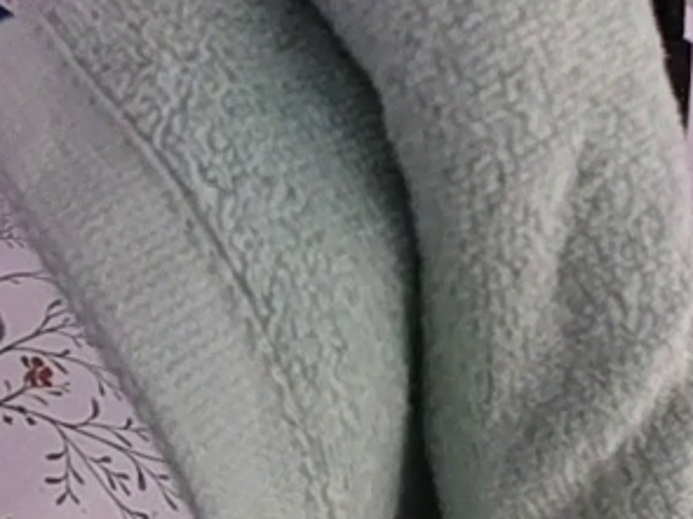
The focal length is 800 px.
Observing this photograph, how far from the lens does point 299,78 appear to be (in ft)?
0.277

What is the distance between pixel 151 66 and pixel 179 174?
0.012m

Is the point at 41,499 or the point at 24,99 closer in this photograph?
the point at 24,99

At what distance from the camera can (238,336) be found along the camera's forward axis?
7.6 cm

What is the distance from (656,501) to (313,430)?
0.132 feet

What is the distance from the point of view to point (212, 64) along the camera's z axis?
0.259 ft

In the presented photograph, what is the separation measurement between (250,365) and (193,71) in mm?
29

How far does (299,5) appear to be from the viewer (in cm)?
8.7

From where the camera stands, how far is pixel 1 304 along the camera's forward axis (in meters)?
0.306

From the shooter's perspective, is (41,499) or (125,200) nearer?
(125,200)

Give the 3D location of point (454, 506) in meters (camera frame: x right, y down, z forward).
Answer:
(0.013, 0.030, 0.092)

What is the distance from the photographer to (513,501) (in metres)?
0.087

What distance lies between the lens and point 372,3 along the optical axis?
0.081 m

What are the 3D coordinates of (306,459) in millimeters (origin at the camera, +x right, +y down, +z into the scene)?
(-4, 21, 81)

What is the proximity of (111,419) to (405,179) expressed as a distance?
0.255m

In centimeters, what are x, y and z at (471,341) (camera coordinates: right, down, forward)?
(1.4, 0.9, 8.6)

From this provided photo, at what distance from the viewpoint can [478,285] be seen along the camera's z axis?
8.5 centimetres

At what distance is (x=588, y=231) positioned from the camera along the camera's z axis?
86mm

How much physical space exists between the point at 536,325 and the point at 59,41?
58mm

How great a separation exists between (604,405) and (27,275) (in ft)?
0.991

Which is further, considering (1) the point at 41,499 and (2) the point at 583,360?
(1) the point at 41,499
